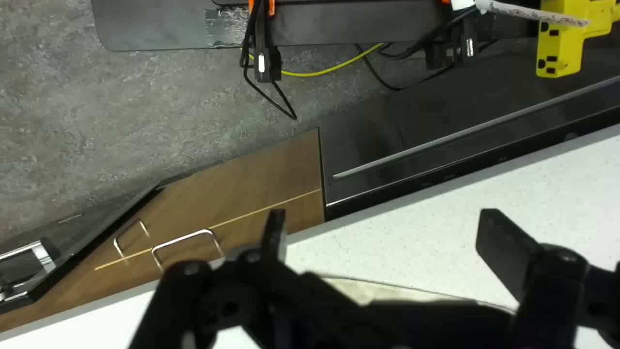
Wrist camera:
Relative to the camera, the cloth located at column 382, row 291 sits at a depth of 44.4 cm.
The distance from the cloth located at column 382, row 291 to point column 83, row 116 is 125.9 cm.
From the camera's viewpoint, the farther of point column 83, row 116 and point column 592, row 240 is point column 83, row 116.
